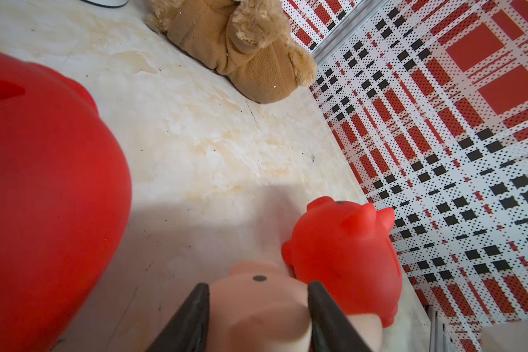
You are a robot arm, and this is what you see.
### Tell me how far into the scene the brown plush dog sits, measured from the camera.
Close to 23.7 cm.

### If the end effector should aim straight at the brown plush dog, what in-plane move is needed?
3.0 cm to the left and 12.1 cm up, roughly.

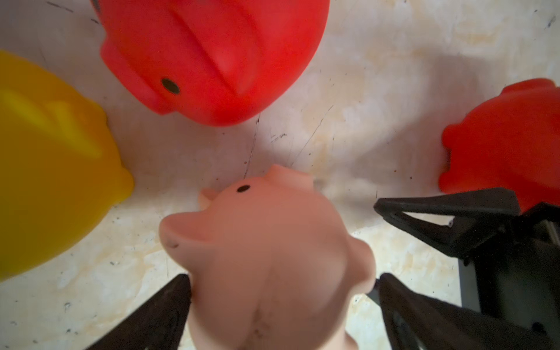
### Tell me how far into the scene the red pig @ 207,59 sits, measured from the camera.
Close to 7.4 cm.

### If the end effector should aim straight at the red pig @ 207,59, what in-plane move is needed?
2.8 cm to the left and 9.1 cm up, roughly.

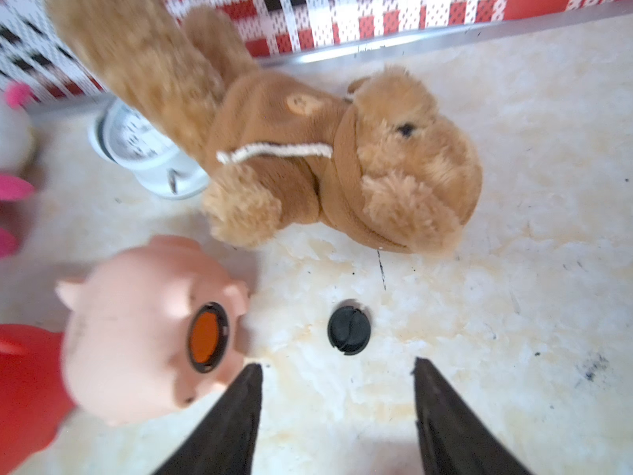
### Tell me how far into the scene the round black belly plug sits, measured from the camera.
Close to 22.4 cm.

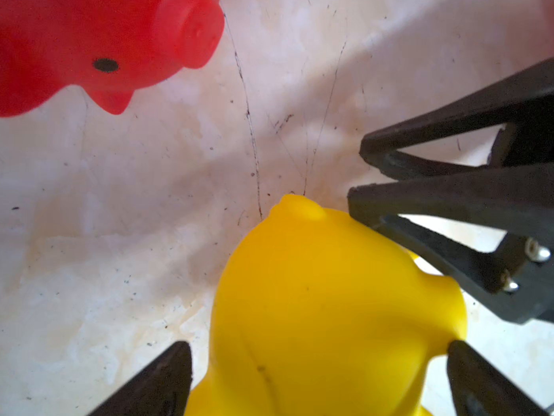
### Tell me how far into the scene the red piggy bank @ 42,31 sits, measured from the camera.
Close to 8.3 cm.

